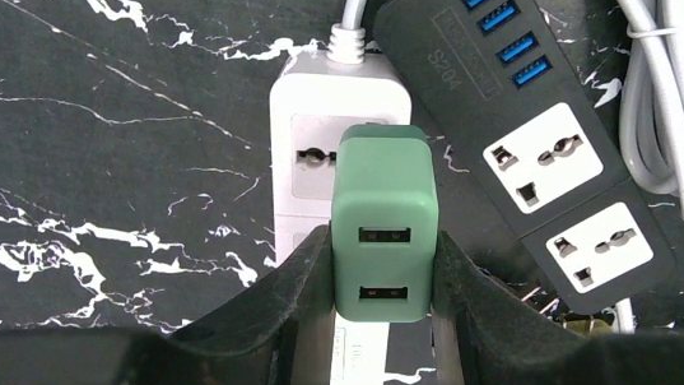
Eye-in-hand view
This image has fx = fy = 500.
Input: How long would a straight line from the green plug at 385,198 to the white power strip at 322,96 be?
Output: About 6.5 cm.
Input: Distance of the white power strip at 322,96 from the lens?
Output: About 16.8 cm.
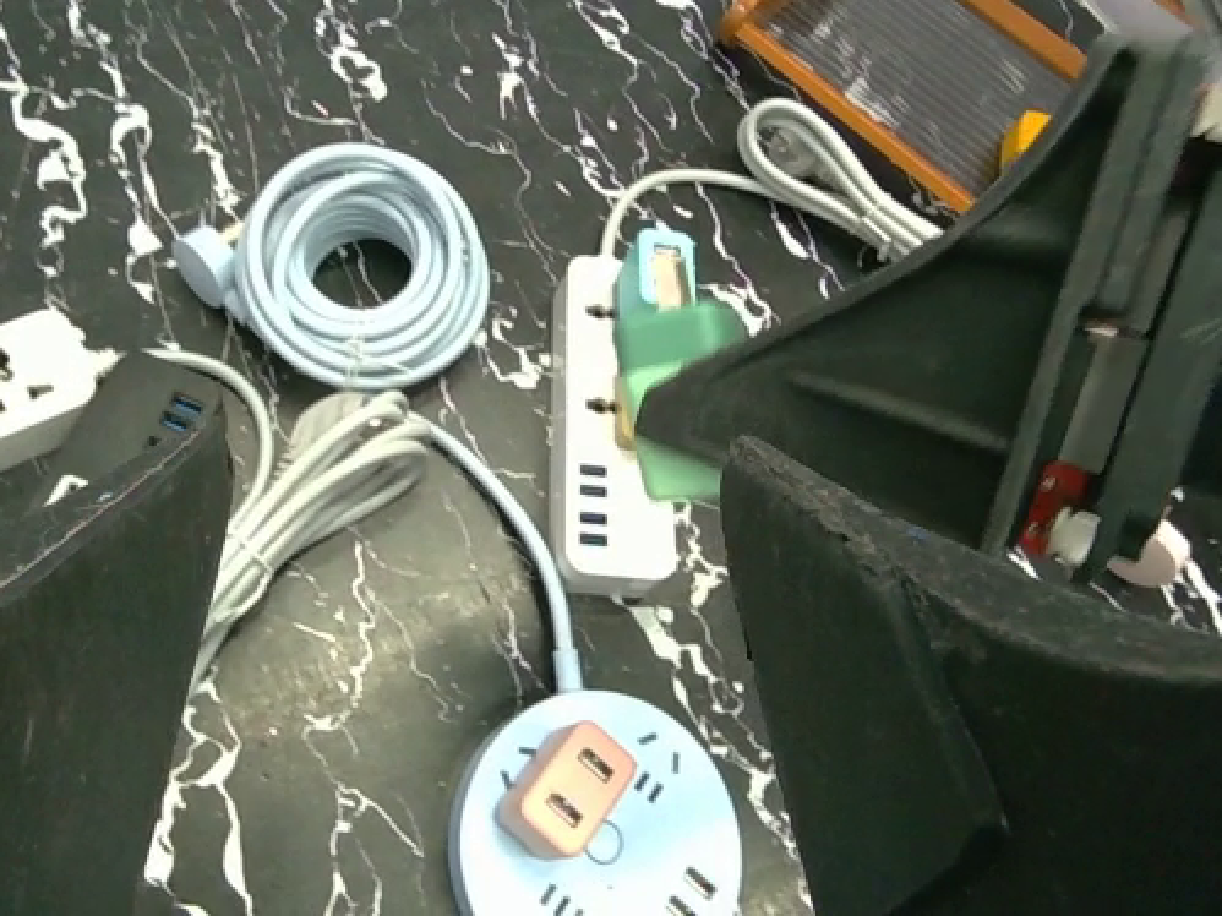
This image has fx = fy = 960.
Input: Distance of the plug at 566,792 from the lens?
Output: About 31.6 cm.
